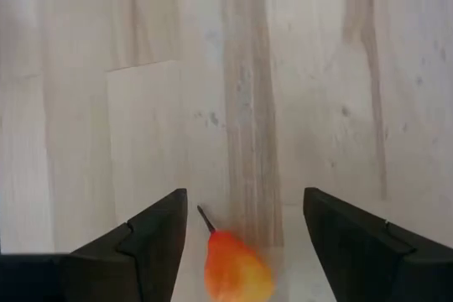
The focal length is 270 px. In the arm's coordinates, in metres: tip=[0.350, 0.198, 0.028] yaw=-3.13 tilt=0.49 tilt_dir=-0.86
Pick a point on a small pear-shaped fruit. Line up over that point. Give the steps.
Small pear-shaped fruit: at (238, 281)
Going straight down, the gripper lands at: (257, 192)
Error right in the picture ≈ -0.003 m
Error up in the picture ≈ -0.034 m
Picture right, in the arm's axes = (cos(yaw), sin(yaw)) = (cos(-3.13), sin(-3.13)) = (-1.000, -0.012)
Picture up, in the arm's axes = (-sin(yaw), cos(yaw)) = (0.012, -1.000)
Move = error right · picture right + error up · picture up = -0.003 · (-1.000, -0.012) + (-0.034) · (0.012, -1.000) = (0.003, 0.034) m
New position = tip + move = (0.350, 0.198) + (0.003, 0.034) = (0.353, 0.232) m
Length of the move = √(0.003² + 0.034²) = 0.034 m
Lined up already (within 0.02 m)? 0.034 ≥ 0.02, so no
